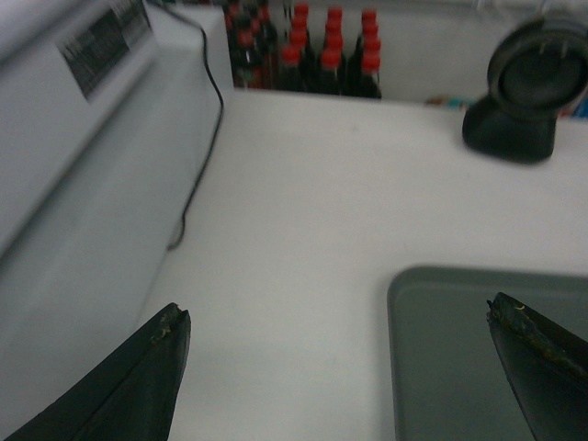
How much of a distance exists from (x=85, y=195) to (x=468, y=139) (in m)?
0.39

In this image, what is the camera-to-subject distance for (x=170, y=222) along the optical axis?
322mm

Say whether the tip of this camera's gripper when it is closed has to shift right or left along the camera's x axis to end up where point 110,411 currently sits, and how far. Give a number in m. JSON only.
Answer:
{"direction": "left", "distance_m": 0.044}

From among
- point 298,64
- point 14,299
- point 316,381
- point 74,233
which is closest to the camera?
point 14,299

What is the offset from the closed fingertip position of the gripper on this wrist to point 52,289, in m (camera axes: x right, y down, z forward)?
(-0.135, 0.010, 0.087)

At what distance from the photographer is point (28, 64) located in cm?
17.7

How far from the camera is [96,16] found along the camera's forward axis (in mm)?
220

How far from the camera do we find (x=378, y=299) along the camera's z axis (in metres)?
0.31

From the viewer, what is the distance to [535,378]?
3.25 inches

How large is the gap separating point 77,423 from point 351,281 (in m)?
0.27

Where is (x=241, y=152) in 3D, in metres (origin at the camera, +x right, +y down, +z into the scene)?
(-0.069, -0.085, 0.429)

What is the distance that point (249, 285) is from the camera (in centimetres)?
31.5

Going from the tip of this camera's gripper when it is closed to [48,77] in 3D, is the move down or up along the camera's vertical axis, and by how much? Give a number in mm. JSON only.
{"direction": "up", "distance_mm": 99}

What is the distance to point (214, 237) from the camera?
1.137ft

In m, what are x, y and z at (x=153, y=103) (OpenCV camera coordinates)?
(-0.114, -0.095, 0.286)

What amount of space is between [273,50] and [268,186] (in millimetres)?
549

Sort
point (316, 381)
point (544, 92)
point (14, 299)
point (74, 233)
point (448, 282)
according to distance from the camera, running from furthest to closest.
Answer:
point (544, 92) → point (448, 282) → point (316, 381) → point (74, 233) → point (14, 299)

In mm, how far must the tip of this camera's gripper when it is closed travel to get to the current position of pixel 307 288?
216

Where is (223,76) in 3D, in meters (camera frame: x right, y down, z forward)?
(-0.089, -0.173, 0.426)

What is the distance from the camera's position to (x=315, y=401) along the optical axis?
25.5 centimetres

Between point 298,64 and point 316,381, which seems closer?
point 316,381

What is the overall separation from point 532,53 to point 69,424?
1.444ft

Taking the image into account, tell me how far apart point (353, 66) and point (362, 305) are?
0.56m

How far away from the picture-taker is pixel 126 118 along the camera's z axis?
0.27m

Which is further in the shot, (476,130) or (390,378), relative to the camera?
(476,130)

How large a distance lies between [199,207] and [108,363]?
30.6 cm

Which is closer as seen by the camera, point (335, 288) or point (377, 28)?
point (335, 288)
